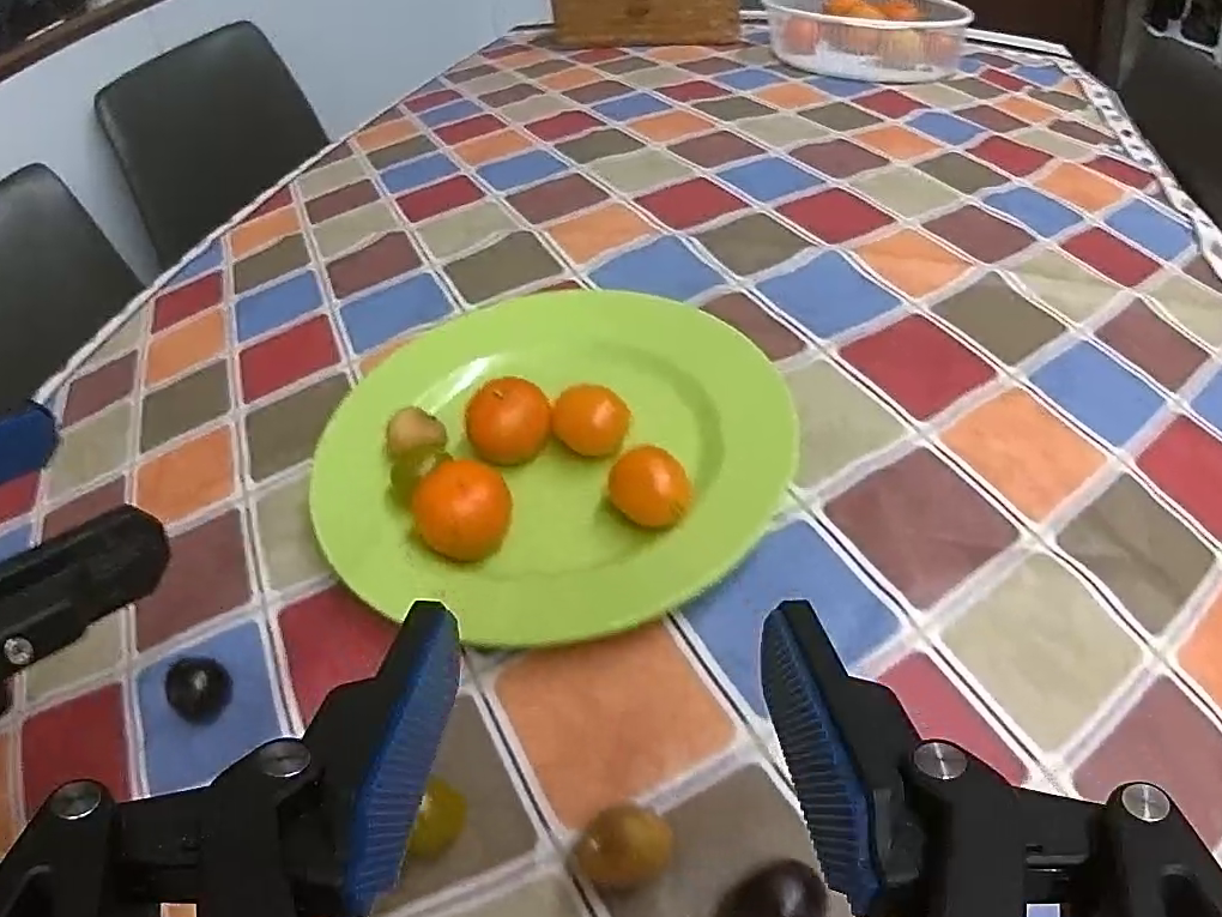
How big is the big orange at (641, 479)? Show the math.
True size ≈ 3.4 cm
Edges: (617, 459), (683, 514)
Size in the image = √((683 − 617)² + (514 − 459)²) = 86 px
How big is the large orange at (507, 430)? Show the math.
True size ≈ 3.8 cm
Edges: (507, 378), (507, 464)
Size in the image = 464 − 378 = 86 px
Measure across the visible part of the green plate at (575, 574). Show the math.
True size ≈ 21.4 cm
Edges: (315, 528), (793, 409)
Size in the image = √((793 − 315)² + (528 − 409)²) = 493 px
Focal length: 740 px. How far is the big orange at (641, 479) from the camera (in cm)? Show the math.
Distance from the camera = focal length × true size / size in the image = 740 × 3.4 / 86 = 29.3 cm
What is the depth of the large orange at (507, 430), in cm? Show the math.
Distance from the camera = focal length × true size / size in the image = 740 × 3.8 / 86 = 32.7 cm
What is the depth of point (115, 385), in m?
0.44
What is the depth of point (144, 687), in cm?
26.0
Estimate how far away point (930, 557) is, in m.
0.27
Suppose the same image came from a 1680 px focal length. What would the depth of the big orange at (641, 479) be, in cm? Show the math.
Distance from the camera = focal length × true size / size in the image = 1680 × 3.4 / 86 = 66.4 cm
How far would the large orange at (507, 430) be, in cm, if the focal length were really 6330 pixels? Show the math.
Distance from the camera = focal length × true size / size in the image = 6330 × 3.8 / 86 = 279.7 cm
